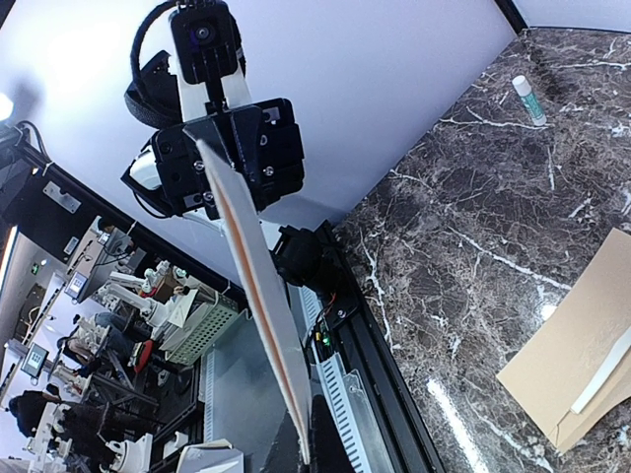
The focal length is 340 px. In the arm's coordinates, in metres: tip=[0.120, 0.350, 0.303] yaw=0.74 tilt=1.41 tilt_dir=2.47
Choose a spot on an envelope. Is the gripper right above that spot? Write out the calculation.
Envelope: pixel (546, 376)
Where the gripper would land: (526, 463)
Gap right in the image ~ 0.048 m
Gap up in the image ~ 0.075 m
Image right, in the arm's axes = (cos(yaw), sin(yaw)) = (cos(0.74), sin(0.74)) = (0.738, 0.674)
Image up, in the arm's axes = (-sin(yaw), cos(yaw)) = (-0.674, 0.738)
Move = gap right * image right + gap up * image up = 0.048 * (0.738, 0.674) + 0.075 * (-0.674, 0.738) = (-0.015, 0.088) m
New position = tip + move = (0.120, 0.350) + (-0.015, 0.088) = (0.105, 0.438) m
Length of the move = sqrt((-0.015)**2 + 0.088**2) = 0.089 m
Lined up (within 0.02 m)? 0.089 >= 0.02, so no
